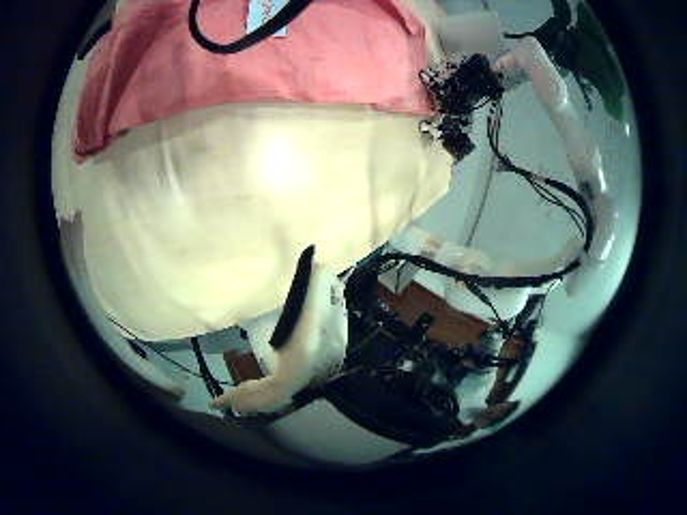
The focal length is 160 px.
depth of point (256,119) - 16.2 centimeters
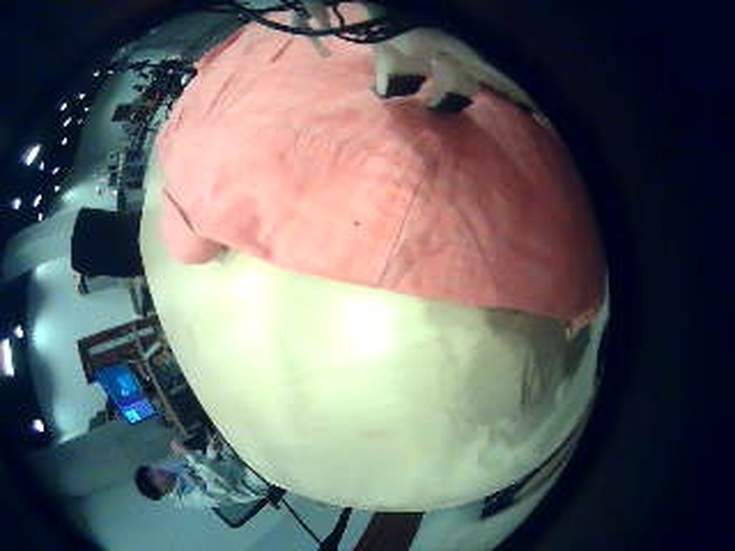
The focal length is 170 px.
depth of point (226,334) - 16.4 centimeters
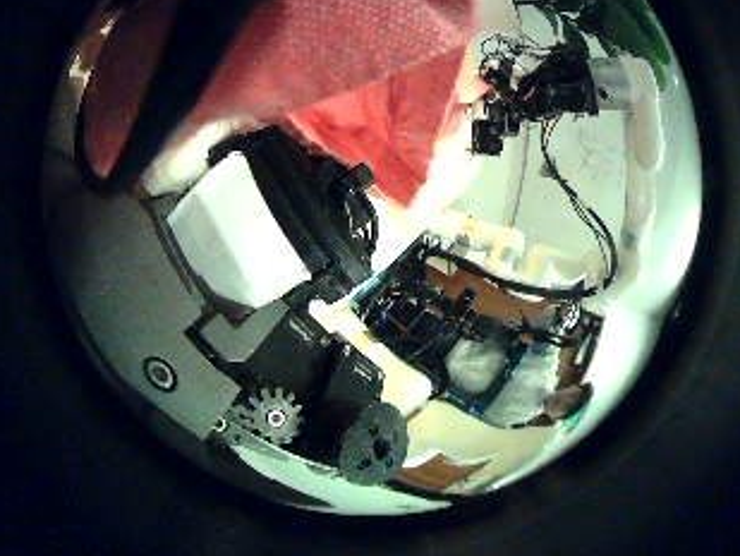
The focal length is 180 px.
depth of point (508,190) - 97.5 centimeters
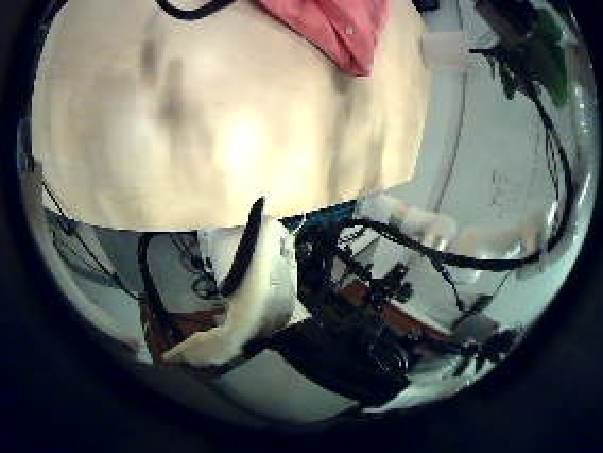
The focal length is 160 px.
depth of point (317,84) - 18.2 centimeters
